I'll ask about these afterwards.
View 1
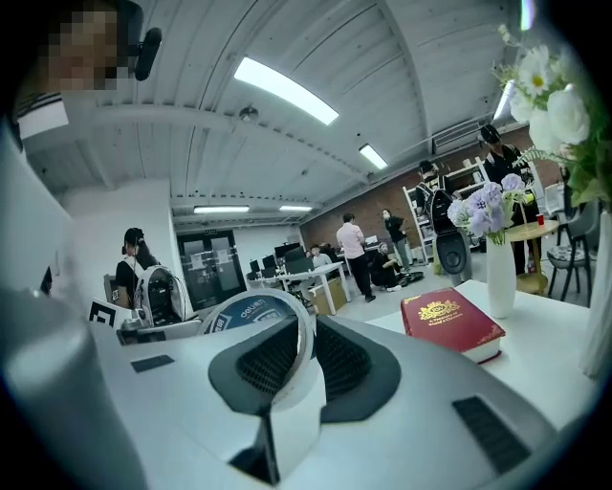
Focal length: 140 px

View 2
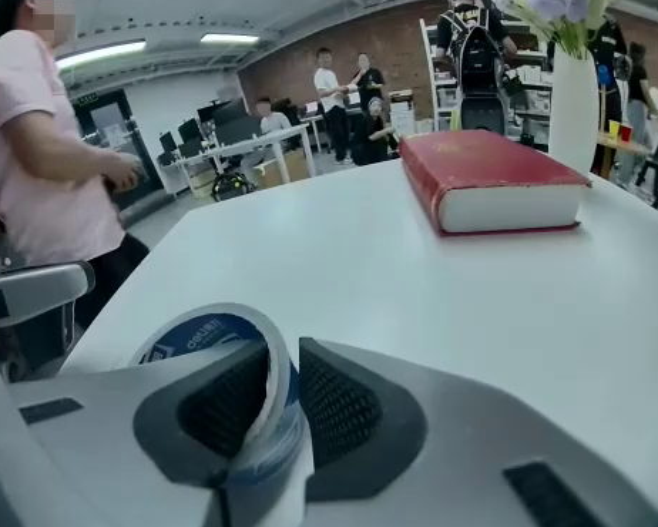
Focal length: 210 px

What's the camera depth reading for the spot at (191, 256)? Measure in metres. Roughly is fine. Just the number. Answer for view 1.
3.7

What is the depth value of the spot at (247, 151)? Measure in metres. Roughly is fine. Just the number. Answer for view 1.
2.0

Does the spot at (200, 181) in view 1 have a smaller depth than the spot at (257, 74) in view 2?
Yep

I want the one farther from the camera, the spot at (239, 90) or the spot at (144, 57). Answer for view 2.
spot at (239, 90)

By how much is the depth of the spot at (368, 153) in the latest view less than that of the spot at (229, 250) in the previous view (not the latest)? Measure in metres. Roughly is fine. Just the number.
2.2

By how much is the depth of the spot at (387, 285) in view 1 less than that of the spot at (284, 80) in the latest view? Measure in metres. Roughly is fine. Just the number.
1.4

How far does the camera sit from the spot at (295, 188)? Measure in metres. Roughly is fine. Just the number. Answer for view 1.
3.8

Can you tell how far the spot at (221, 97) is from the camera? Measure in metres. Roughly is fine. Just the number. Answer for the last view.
3.8

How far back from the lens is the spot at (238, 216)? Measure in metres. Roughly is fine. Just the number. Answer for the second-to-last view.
4.0

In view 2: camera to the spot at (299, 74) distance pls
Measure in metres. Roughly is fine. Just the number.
3.6

